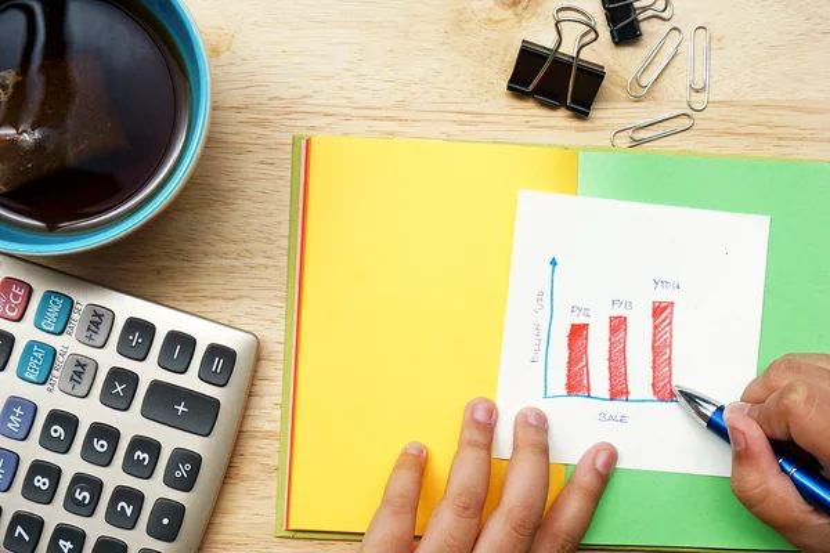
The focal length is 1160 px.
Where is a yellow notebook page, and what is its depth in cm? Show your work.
Location: (400, 311)
Endpoints: (339, 530), (450, 143)
Size in pixels = √((450 - 339)² + (530 - 143)²) = 403 px
Physical size ≈ 14.7 cm
Distance = focal length × physical size / size in pixels = 1160 × 14.7 / 403 = 42.3 cm
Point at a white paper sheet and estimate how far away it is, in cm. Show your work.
Location: (630, 326)
Endpoints: (563, 462), (685, 210)
Size in pixels = √((685 - 563)² + (462 - 210)²) = 280 px
Physical size ≈ 10.3 cm
Distance = focal length × physical size / size in pixels = 1160 × 10.3 / 280 = 42.7 cm
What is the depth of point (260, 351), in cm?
42.1
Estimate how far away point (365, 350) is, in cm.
42.3
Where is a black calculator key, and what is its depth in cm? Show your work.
Location: (180, 408)
Endpoints: (144, 397), (215, 419)
Size in pixels = √((215 - 144)² + (419 - 397)²) = 74 px
Physical size ≈ 2.6 cm
Distance = focal length × physical size / size in pixels = 1160 × 2.6 / 74 = 40.8 cm
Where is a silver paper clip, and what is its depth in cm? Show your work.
Location: (706, 69)
Endpoints: (696, 111), (703, 25)
Size in pixels = √((703 - 696)² + (111 - 25)²) = 86 px
Physical size ≈ 3.2 cm
Distance = focal length × physical size / size in pixels = 1160 × 3.2 / 86 = 43.2 cm
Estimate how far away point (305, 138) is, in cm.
42.2
